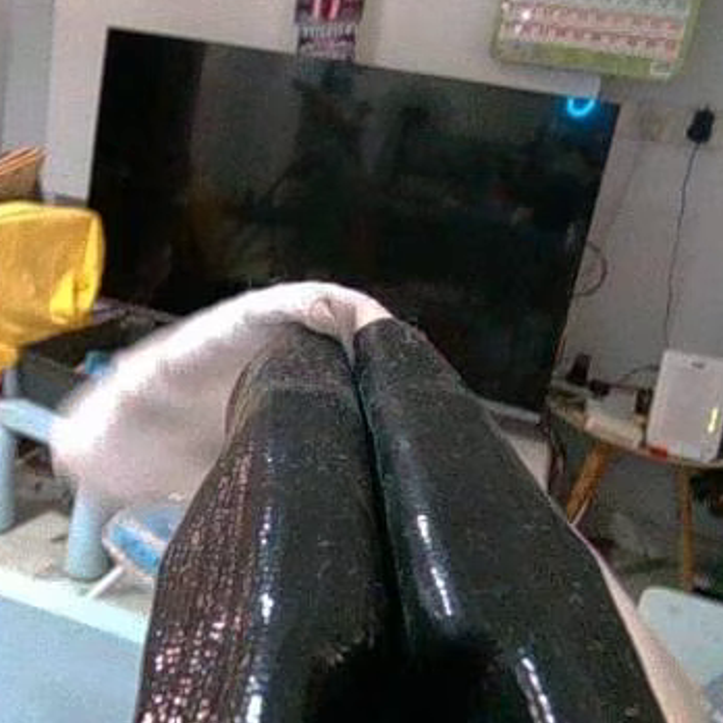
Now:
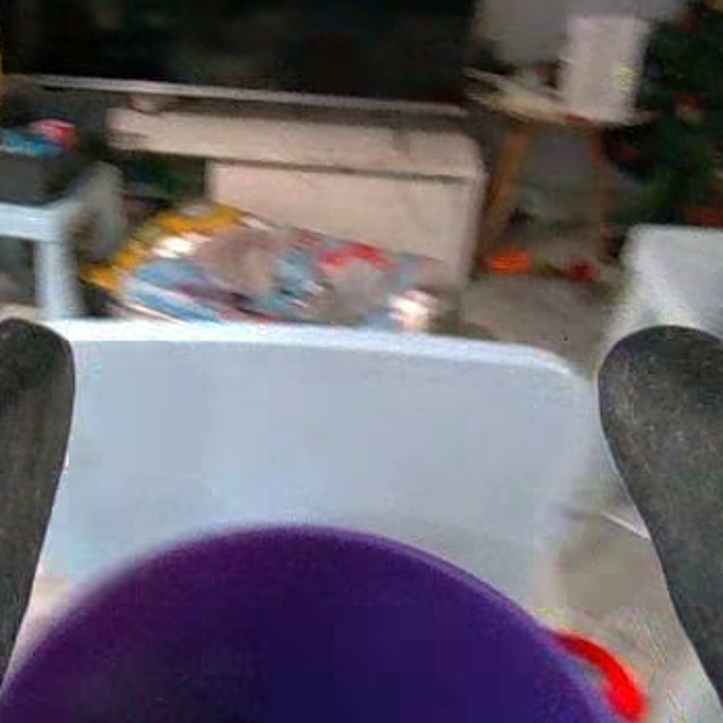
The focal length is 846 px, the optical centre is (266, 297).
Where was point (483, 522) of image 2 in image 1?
out of view
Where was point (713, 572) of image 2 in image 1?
on the gripper
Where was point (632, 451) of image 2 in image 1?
on the gripper
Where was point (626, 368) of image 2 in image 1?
on the gripper
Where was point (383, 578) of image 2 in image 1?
out of view
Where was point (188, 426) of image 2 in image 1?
out of view
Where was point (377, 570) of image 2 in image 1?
out of view
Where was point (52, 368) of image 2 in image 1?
on the gripper
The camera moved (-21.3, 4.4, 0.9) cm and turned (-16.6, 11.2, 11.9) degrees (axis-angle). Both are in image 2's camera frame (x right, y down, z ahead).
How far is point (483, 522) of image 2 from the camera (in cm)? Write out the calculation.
Match in image 1: out of view, so can't triangulate
Depth ≈ 55.5 cm
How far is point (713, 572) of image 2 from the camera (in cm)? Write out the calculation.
Match in image 1: it moves with the camera, so can't triangulate
Depth ≈ 8.1 cm
